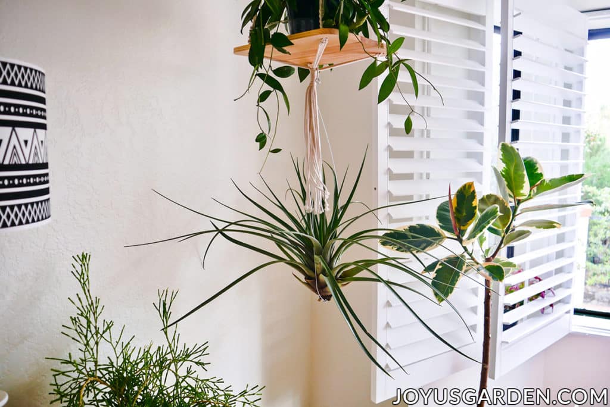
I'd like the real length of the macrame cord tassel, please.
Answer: Around 12.2 in.
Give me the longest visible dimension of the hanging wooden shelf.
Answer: Around 10.5 in.
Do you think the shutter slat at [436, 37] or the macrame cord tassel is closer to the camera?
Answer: The macrame cord tassel.
